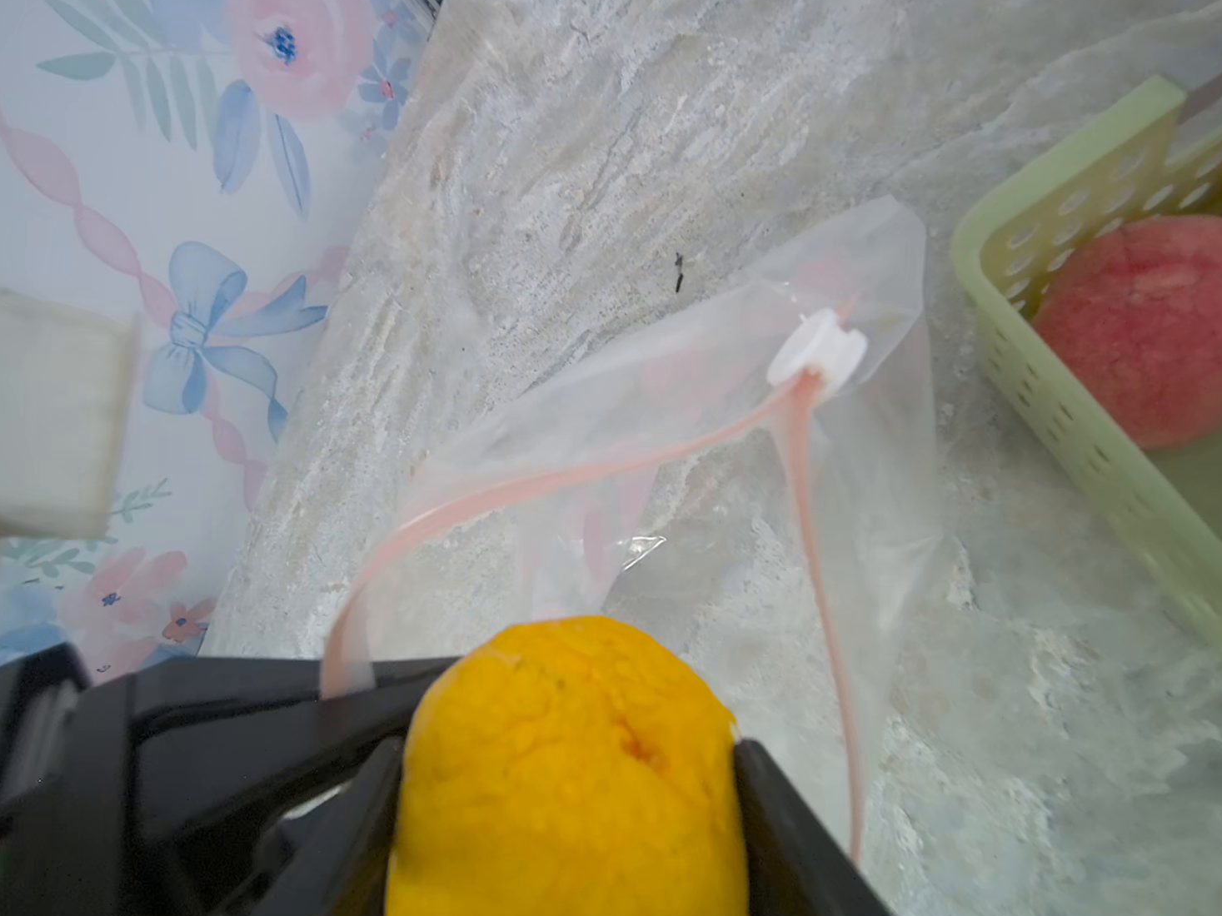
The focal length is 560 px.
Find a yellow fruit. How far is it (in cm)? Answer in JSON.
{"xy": [570, 840], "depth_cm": 6.9}
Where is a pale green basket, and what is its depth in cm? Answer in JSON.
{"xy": [1103, 181], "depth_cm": 16.9}
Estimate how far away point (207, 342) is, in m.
0.510
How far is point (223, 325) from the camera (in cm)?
51.5
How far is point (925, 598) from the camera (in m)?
0.227
